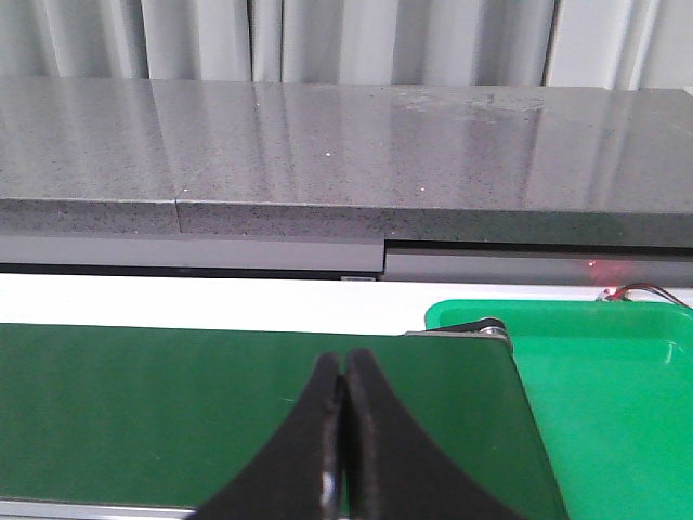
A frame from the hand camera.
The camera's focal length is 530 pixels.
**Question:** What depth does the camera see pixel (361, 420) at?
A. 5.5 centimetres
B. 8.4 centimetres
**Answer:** B.

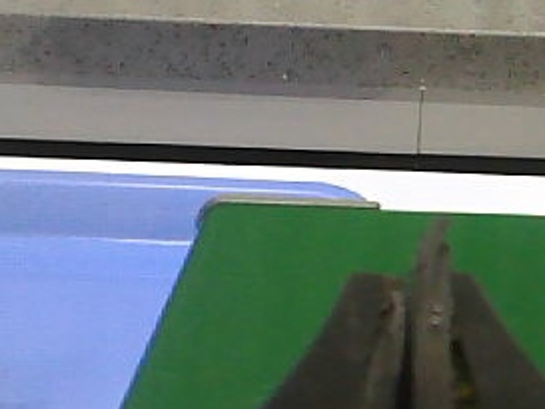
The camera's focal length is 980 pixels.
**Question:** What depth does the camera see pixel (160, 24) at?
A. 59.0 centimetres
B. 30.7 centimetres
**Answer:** A.

